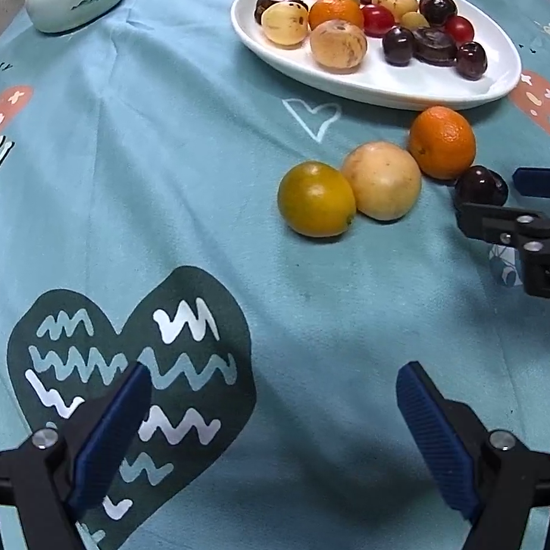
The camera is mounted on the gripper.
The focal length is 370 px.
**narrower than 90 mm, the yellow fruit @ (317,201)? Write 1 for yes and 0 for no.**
1

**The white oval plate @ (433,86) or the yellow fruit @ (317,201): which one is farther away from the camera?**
The white oval plate

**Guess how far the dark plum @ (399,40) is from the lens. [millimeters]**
231 mm

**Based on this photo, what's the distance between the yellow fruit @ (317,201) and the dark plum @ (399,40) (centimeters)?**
17.3 cm

